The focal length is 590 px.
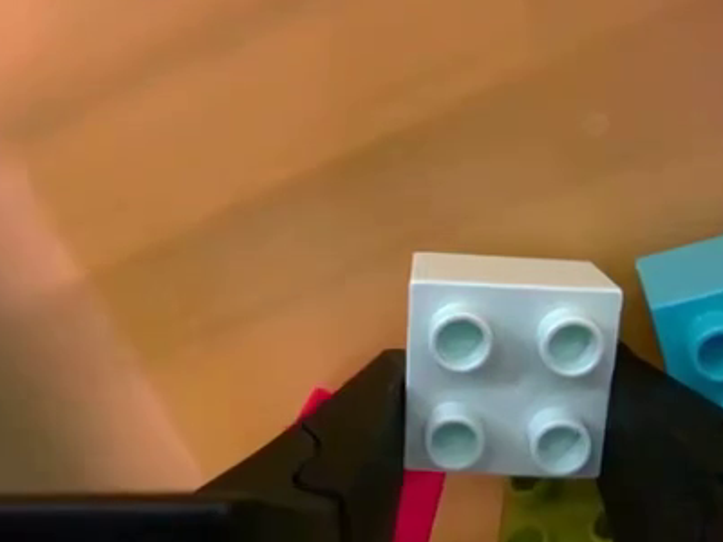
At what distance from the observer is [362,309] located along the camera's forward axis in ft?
0.402

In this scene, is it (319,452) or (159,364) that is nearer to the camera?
(319,452)

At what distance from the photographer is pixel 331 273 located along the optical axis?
4.80 inches

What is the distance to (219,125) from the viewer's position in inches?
4.65

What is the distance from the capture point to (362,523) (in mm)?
70

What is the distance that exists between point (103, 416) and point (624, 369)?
0.129 m

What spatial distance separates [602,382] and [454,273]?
0.092 feet

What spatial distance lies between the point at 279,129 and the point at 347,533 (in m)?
0.076

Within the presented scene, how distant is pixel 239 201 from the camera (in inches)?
4.83

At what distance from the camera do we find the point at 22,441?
0.562ft

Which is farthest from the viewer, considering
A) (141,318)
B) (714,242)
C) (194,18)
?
(141,318)

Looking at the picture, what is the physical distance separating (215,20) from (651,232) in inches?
3.45

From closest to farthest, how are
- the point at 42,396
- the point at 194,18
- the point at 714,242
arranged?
the point at 714,242 < the point at 194,18 < the point at 42,396

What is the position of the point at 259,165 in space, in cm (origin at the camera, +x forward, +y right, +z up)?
(11.8, -2.0, 2.1)

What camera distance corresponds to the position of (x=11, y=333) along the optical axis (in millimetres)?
157

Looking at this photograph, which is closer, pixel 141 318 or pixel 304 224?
pixel 304 224

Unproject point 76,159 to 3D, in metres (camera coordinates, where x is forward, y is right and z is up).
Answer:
(0.132, -0.060, 0.024)

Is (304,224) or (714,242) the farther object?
(304,224)

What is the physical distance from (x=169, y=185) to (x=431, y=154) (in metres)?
0.056

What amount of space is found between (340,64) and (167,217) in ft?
0.168

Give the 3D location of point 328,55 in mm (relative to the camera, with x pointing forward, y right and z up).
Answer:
(106, -6, 39)

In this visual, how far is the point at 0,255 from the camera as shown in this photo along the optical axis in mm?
149

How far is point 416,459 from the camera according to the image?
0.299 feet
